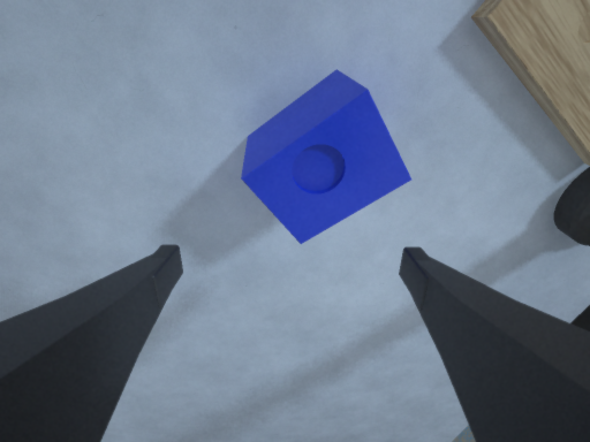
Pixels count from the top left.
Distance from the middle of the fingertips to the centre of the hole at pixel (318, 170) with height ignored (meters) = 0.030
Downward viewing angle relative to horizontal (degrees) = 55
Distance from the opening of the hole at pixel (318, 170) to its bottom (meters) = 0.004
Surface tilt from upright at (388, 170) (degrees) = 90
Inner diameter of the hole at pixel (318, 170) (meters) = 0.027
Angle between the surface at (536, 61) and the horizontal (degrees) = 0
